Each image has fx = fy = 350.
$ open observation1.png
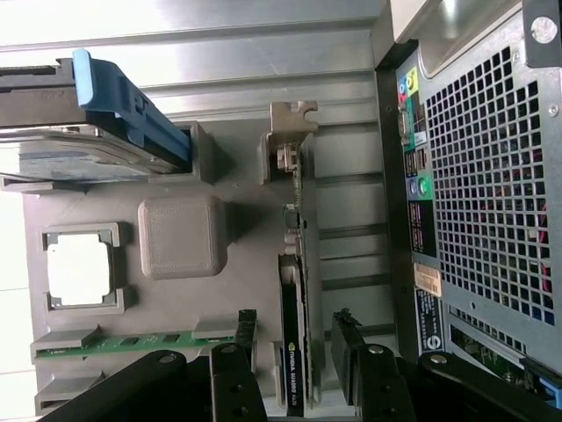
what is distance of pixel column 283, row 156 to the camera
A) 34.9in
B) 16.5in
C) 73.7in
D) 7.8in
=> D)
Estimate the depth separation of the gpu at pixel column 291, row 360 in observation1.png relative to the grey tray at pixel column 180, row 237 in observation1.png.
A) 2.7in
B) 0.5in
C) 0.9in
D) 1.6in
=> A)
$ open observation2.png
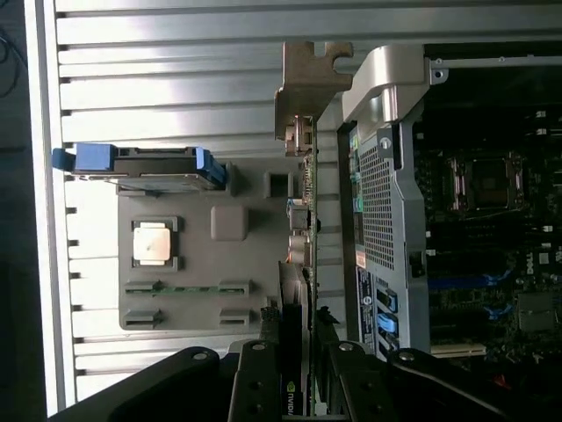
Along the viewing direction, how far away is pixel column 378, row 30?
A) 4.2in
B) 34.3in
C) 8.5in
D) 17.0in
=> D)
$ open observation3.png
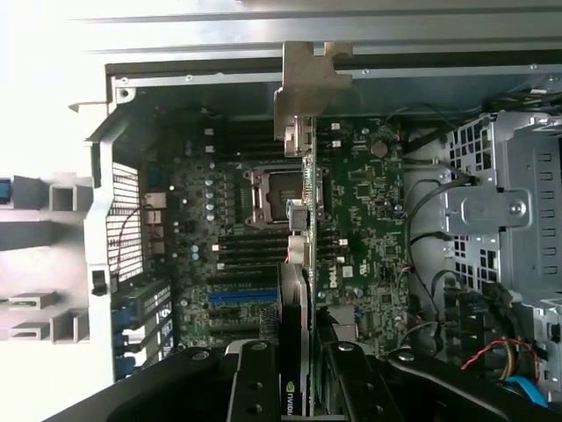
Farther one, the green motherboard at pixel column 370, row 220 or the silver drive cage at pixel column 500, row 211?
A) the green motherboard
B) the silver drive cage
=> A)
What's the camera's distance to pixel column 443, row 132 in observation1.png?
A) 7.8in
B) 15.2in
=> A)
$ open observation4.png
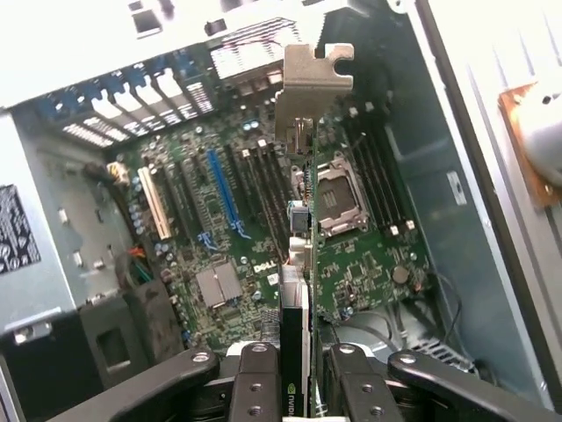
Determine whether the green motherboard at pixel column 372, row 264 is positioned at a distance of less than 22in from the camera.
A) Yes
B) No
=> A)
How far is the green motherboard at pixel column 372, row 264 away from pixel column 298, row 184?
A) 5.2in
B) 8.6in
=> A)
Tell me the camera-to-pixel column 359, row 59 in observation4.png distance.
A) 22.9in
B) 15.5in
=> B)
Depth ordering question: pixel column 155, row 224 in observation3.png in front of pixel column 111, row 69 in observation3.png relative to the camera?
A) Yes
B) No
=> B)
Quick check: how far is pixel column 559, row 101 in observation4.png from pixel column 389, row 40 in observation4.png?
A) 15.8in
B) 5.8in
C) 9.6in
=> C)
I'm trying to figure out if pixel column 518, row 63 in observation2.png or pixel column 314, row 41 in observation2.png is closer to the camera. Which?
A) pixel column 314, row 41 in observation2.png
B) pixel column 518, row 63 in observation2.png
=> B)
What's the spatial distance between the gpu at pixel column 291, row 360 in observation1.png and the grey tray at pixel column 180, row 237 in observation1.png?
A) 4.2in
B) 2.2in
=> A)
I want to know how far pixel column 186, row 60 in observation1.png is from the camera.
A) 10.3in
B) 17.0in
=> A)
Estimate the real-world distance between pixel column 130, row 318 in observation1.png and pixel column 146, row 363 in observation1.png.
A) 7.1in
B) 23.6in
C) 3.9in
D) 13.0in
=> A)
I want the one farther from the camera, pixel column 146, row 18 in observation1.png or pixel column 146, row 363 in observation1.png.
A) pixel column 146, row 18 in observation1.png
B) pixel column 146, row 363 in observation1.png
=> A)
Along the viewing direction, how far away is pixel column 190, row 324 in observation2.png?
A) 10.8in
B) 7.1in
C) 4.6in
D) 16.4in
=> D)
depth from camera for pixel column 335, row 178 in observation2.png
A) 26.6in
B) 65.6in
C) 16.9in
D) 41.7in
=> C)
